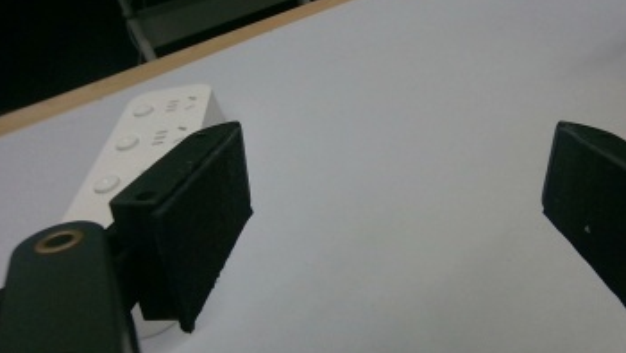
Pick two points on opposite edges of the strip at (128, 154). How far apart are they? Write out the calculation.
True span ≈ 14.0 cm
Endpoints: (66, 211), (205, 84)
Span in the image = sqrt((205 - 66)^2 + (211 - 84)^2) = 188 px
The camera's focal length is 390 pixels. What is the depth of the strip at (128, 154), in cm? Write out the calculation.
Distance from the camera = focal length * true span / span in the image = 390 * 14.0 / 188 = 29.0 cm
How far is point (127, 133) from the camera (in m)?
0.281
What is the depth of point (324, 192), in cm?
25.7
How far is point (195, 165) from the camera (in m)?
0.080
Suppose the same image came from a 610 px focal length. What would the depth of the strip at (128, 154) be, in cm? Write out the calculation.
Distance from the camera = focal length * true span / span in the image = 610 * 14.0 / 188 = 45.4 cm
